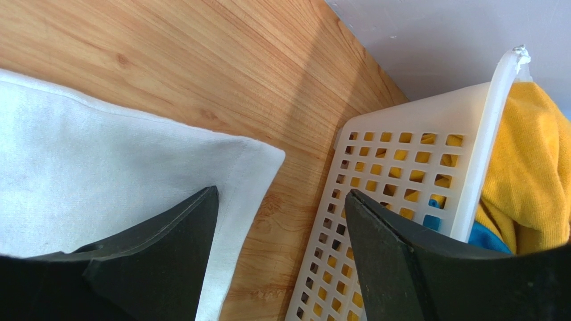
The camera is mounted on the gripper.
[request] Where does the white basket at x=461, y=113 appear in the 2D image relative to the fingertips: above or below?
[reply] Above.
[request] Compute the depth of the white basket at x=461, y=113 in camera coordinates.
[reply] 0.140 meters.
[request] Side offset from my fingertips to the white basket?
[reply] 0.088 meters right.
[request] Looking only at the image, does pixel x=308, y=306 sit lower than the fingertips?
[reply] Yes.
